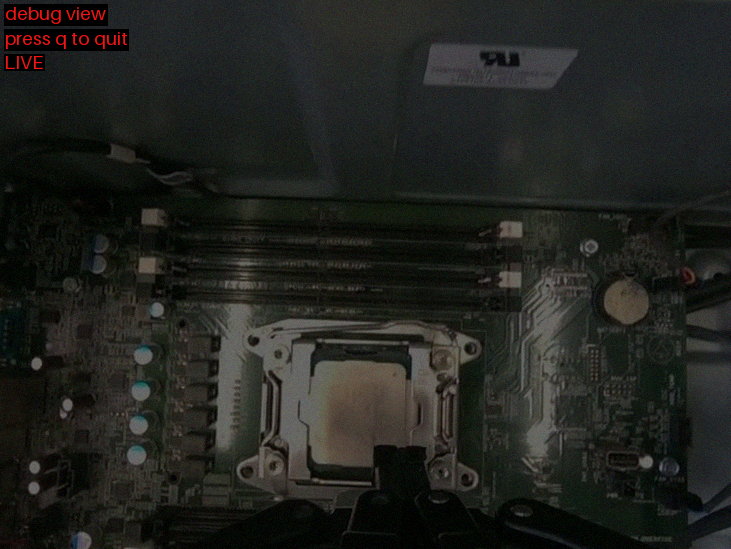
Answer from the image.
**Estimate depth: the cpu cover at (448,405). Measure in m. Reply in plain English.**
The camera sees the cpu cover at (448,405) at a depth of 0.197 meters.

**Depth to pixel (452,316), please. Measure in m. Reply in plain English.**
The depth of pixel (452,316) is 0.207 meters.

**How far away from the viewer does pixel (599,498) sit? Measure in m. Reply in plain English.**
The depth at pixel (599,498) is 0.200 meters.

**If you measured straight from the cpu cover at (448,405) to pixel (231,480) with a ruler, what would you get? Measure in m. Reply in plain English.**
Between the cpu cover at (448,405) and pixel (231,480), the distance is 0.097 meters.

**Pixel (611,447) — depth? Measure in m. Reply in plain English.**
In this image, the depth of pixel (611,447) is roughly 0.195 meters.

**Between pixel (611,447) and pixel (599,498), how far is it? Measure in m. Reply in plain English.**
Going straight from pixel (599,498) to pixel (611,447) covers 0.025 meters.

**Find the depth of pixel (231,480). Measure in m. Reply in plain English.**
Relative to the camera, pixel (231,480) sits at a depth of 0.200 meters.

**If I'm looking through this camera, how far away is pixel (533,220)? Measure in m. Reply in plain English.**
From where the picture was taken, pixel (533,220) is about 0.212 meters away.

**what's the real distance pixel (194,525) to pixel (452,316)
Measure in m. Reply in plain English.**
Between pixel (194,525) and pixel (452,316), the distance is 0.140 meters.

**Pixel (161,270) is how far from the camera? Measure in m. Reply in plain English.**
Measured from the camera, pixel (161,270) is 0.194 meters away.

